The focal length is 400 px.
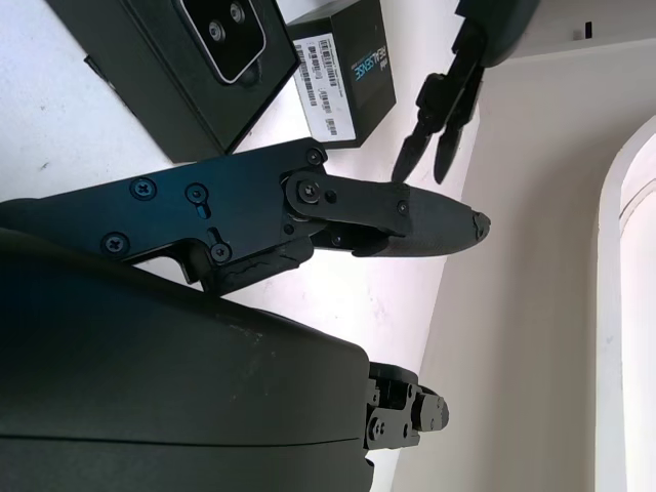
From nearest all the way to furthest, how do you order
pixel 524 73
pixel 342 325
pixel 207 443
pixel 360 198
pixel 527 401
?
pixel 207 443, pixel 360 198, pixel 342 325, pixel 527 401, pixel 524 73

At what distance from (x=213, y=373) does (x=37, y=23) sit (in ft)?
0.509

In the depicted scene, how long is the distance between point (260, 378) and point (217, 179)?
39mm

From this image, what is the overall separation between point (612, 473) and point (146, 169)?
0.579 m

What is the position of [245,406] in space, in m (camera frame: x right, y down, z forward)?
(-0.015, 0.027, 0.068)

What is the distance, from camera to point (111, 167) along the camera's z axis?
0.582 ft

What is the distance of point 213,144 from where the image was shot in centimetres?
17.2

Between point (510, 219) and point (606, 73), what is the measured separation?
0.322 m

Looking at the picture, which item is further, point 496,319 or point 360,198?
point 496,319

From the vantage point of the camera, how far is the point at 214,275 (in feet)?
0.262

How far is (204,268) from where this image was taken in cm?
8.1

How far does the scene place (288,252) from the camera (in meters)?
0.089

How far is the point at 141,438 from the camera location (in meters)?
0.055

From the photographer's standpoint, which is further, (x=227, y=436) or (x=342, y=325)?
(x=342, y=325)

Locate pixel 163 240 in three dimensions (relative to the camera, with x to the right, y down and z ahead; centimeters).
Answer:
(-3.1, -0.1, 7.2)

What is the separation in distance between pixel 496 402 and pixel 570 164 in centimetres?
42.2

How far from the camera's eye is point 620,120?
0.686 metres

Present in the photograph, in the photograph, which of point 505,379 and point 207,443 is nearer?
point 207,443

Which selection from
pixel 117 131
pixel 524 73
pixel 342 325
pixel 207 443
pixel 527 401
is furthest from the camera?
pixel 524 73

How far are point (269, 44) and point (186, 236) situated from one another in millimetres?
149

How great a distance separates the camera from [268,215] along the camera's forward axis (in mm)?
85

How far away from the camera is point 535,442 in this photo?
22.56 inches

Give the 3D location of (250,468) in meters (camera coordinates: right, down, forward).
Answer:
(-0.015, 0.038, 0.068)
